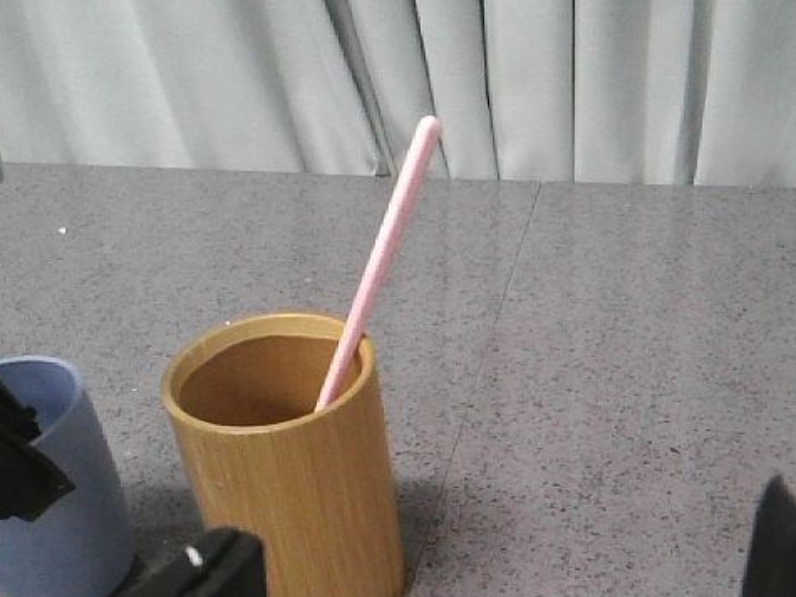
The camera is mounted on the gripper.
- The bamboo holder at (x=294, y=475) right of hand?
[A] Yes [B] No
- B
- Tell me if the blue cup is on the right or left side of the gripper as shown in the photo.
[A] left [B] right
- A
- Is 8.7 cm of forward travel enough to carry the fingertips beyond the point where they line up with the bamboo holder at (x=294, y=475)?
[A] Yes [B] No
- B
